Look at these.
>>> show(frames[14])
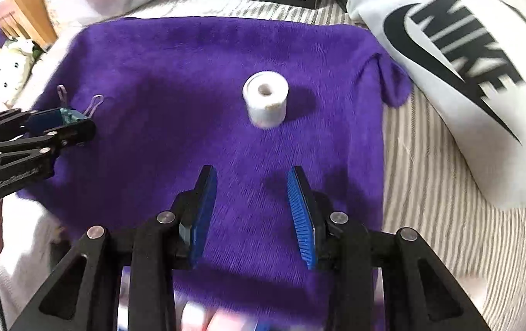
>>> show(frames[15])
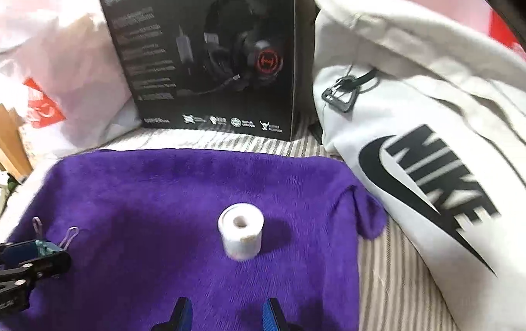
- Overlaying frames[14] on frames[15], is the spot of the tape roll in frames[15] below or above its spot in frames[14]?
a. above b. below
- b
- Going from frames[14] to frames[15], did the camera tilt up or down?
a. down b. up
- b
